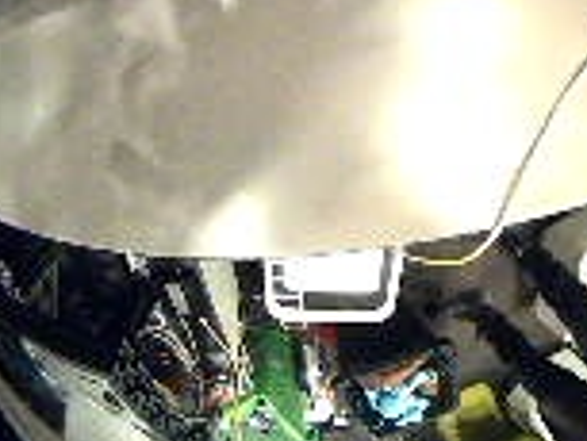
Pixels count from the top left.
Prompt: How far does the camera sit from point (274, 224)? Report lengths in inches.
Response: 8.5 inches

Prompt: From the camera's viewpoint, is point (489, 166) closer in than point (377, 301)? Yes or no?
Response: Yes

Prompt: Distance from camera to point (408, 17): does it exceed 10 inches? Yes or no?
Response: No

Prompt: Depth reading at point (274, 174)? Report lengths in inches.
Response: 7.8 inches

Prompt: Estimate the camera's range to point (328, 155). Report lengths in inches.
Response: 7.6 inches

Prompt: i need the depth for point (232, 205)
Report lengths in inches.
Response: 8.3 inches

